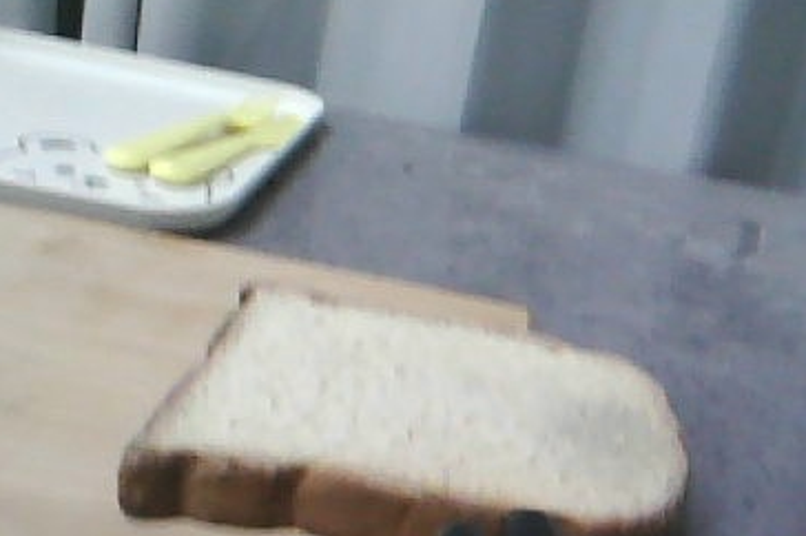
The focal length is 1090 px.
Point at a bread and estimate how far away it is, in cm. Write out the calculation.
Position in the image: (342, 421)
Opposite edges: (170, 396), (686, 479)
Size in pixels = √((686 − 170)² + (479 − 396)²) = 523 px
Actual size ≈ 13.5 cm
Depth = focal length × actual size / size in pixels = 1090 × 13.5 / 523 = 28.1 cm
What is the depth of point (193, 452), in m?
0.255
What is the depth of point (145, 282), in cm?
37.9
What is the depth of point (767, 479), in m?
0.362
